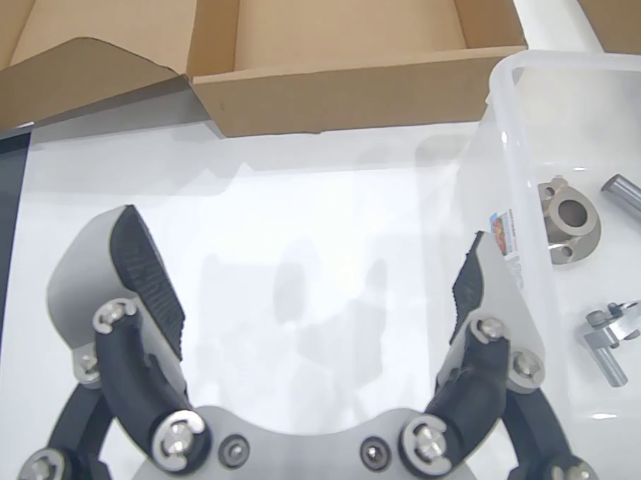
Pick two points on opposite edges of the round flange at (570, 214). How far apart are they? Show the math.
Real span ≈ 5.5 cm
Endpoints: (564, 179), (579, 261)
Span in the image = √((579 - 564)² + (261 - 179)²) = 83 px
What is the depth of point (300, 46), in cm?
28.8
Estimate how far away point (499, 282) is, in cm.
9.6
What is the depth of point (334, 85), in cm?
21.8
